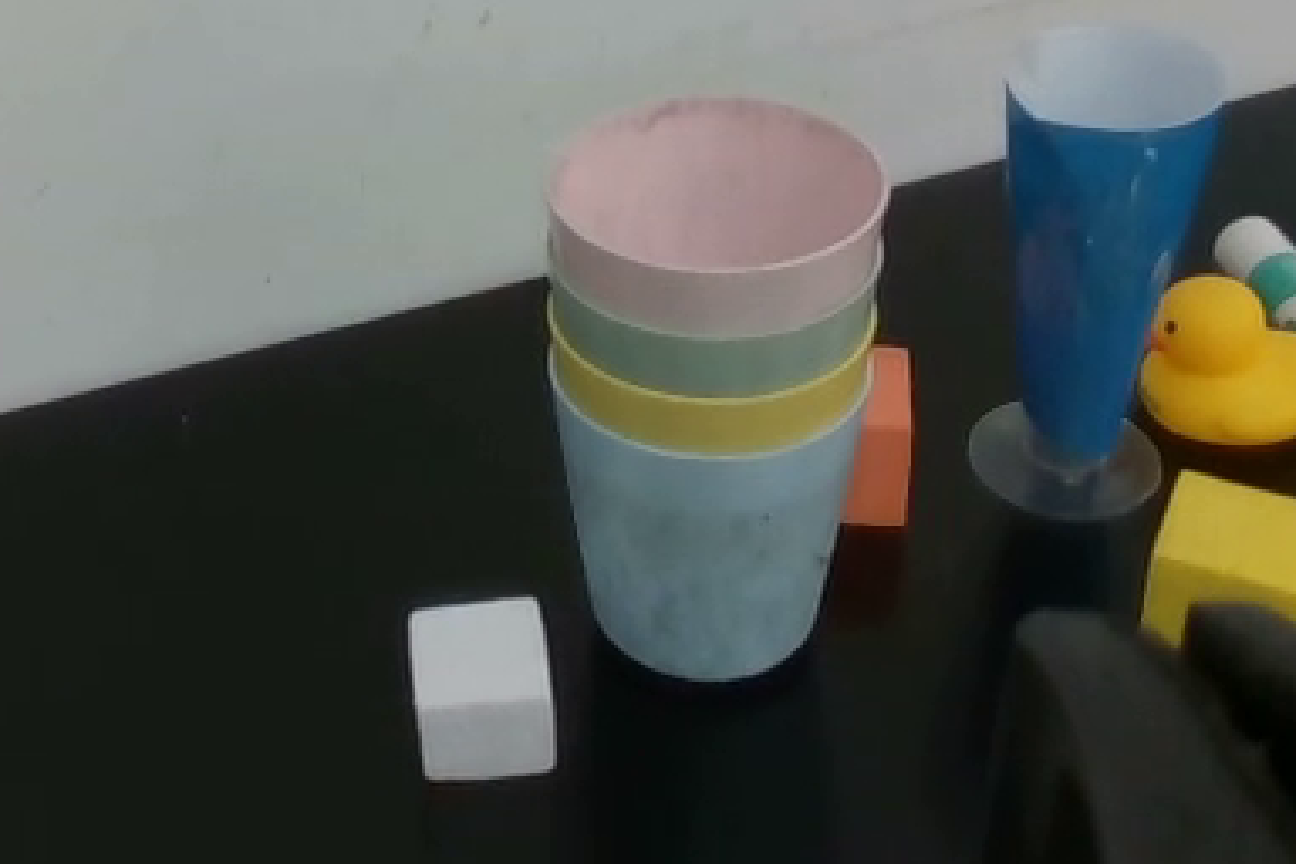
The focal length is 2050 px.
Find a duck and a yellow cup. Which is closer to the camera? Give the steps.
Duck: pixel (1226, 383), depth ≈ 61.7 cm
Yellow cup: pixel (717, 426), depth ≈ 48.3 cm
Comparison: 48.3 < 61.7
Closer to the camera: yellow cup
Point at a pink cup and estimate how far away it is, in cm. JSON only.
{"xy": [723, 217], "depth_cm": 52.3}
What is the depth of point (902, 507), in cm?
59.0
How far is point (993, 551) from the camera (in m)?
0.590
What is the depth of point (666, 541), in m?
0.509
